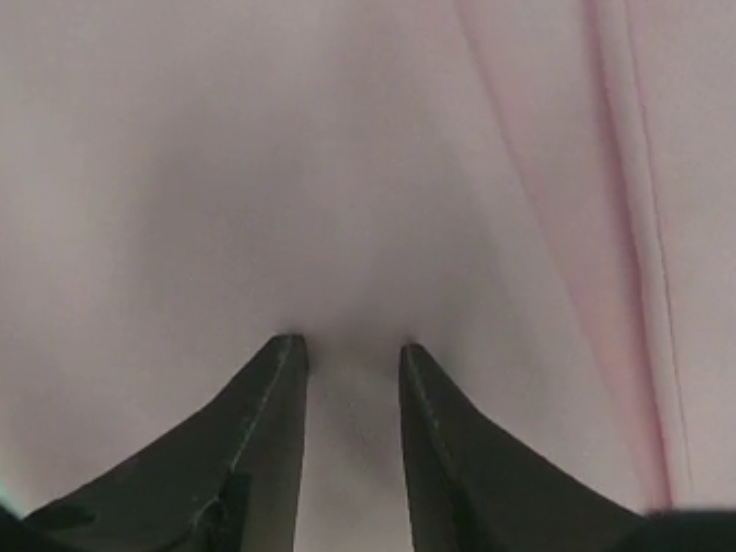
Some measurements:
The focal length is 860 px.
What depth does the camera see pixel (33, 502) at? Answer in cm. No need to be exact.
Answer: approximately 17 cm
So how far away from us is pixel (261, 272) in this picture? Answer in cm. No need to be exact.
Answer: approximately 14 cm
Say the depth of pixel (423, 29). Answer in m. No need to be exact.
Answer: approximately 0.12 m
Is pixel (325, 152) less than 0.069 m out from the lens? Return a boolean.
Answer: false
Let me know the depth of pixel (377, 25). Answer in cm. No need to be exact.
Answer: approximately 12 cm
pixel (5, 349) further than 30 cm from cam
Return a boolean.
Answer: false
